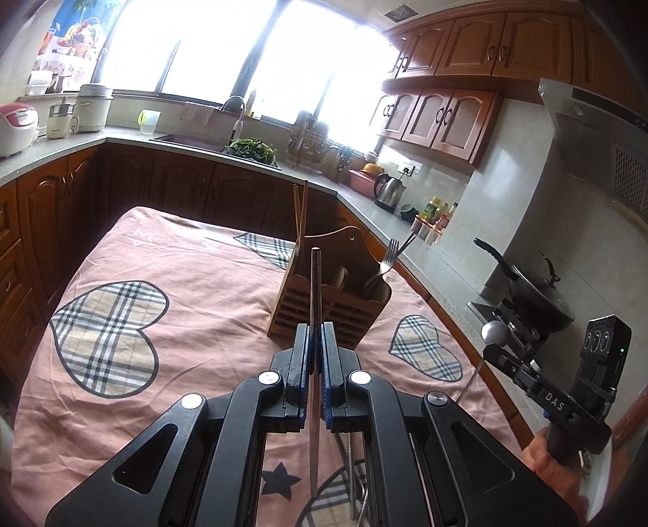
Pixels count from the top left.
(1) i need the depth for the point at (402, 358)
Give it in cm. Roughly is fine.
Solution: About 44 cm.
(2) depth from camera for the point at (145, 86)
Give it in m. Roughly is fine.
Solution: About 1.28 m.
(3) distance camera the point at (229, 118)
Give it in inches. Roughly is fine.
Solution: About 59 in.
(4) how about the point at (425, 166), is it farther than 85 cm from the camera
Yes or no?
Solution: Yes.
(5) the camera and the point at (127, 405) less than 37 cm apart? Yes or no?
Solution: Yes.
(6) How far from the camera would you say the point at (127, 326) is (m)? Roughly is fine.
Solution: About 0.26 m.
